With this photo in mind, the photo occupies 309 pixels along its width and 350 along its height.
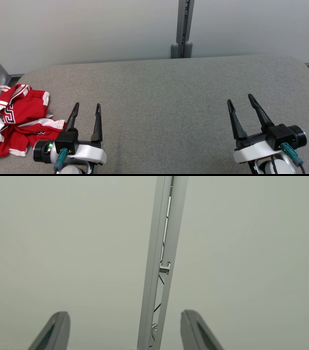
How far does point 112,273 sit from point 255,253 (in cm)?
34.8

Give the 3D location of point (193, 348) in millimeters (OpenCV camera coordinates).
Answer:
(13, 28, 89)

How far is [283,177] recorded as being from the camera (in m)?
0.65

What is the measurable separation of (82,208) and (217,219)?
1.078 ft

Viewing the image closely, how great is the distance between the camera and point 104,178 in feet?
2.23

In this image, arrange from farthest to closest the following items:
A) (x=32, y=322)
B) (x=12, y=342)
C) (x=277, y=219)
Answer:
(x=32, y=322) → (x=277, y=219) → (x=12, y=342)

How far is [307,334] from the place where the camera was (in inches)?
26.99

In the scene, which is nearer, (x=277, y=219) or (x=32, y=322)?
(x=277, y=219)

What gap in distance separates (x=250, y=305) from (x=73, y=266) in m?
0.46

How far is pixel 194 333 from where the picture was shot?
3.62 inches

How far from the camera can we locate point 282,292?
2.229ft

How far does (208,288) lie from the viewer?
70.2cm

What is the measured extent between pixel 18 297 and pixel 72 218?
0.28 metres

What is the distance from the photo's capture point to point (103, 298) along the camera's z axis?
2.373 feet

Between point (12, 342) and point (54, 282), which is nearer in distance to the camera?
point (12, 342)

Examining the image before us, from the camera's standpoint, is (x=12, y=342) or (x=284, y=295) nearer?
(x=12, y=342)

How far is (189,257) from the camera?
27.50 inches

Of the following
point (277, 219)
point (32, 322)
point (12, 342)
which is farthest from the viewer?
point (32, 322)

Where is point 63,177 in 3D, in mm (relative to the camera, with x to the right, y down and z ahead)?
(-226, -209, 683)

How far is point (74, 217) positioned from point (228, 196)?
370 mm

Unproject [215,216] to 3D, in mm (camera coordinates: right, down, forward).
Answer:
(141, -105, 678)

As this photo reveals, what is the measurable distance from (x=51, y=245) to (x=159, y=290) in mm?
307

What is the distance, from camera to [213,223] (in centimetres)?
67.9
